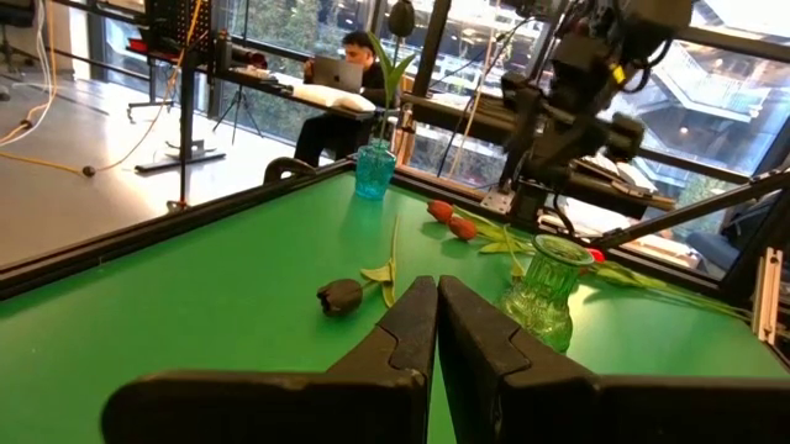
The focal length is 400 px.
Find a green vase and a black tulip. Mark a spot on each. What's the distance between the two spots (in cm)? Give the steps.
Green vase: at (533, 304), depth ≈ 34.2 cm
Black tulip: at (341, 294), depth ≈ 39.1 cm
Difference across the image ≈ 17.2 cm
Depth difference = 39.1 - 34.2 = 4.9 cm
Straight-line distance = √(difference across the image² + depth difference²) = √(17.2² + 4.9²) = 17.9 cm
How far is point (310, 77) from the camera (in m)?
2.703
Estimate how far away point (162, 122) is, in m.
3.682
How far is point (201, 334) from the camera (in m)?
0.336
